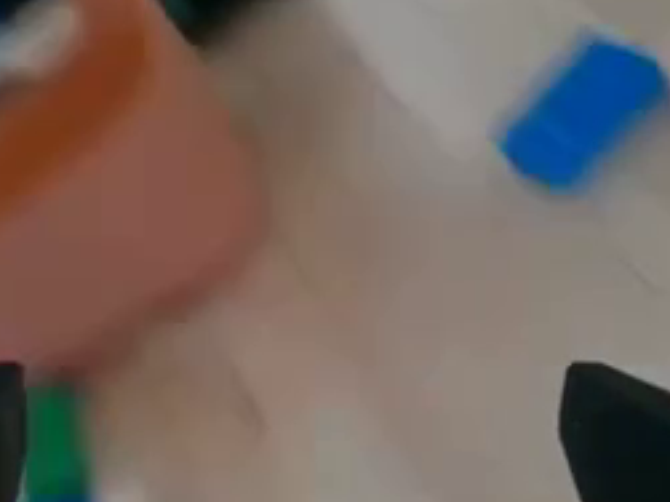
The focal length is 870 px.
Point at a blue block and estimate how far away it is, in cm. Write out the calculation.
Location: (607, 89)
Endpoints: (524, 172), (637, 51)
Size in pixels = √((637 − 524)² + (172 − 51)²) = 166 px
True size ≈ 6.7 cm
Depth = focal length × true size / size in pixels = 870 × 6.7 / 166 = 35.1 cm
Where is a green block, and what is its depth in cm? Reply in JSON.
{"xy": [54, 476], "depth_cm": 41.2}
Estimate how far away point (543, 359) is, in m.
0.330
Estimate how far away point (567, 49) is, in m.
0.401
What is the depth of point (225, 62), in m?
0.545
